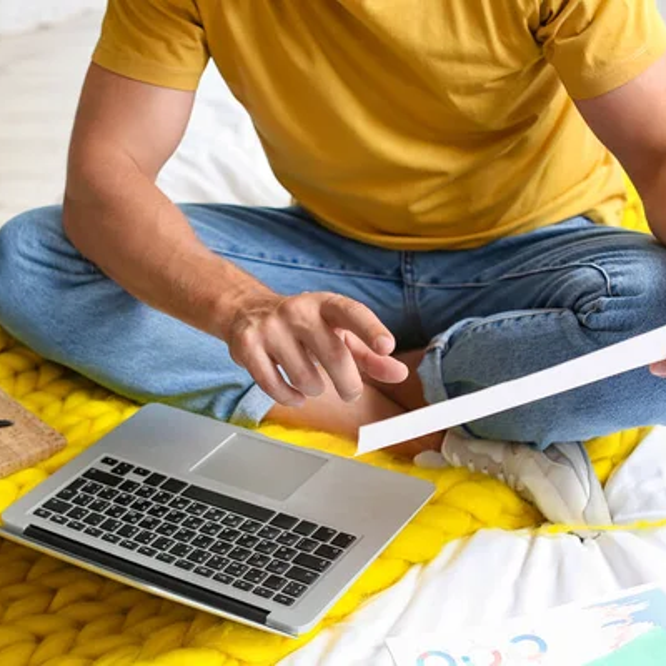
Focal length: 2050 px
Input: From the camera, how far is the laptop key near (228, 503), in m? Just the number.
Output: 1.76
Input: Which is at less depth: the white sneaker or the white paper document near (560, 377)?
Output: white paper document
Input: How far is the white paper document near (560, 377) away from the silver laptop near (210, 515), in m? Just the number.
Output: 0.37
Input: Could you work out the distance between the white sneaker near (533, 475) and the laptop key near (228, 503), in m? Just the number.
Output: 0.27
Input: Give me the depth of the silver laptop. [m] Just the number.
Output: 1.75
Input: Q: distance between point (278, 94) and the laptop keyboard near (197, 530), in m? Just the number.
Output: 0.44
Input: depth from camera for the laptop keyboard
[m] Just the number.
Output: 1.73
Input: does point (278, 94) exceed 4 m in distance from the camera
Output: nope
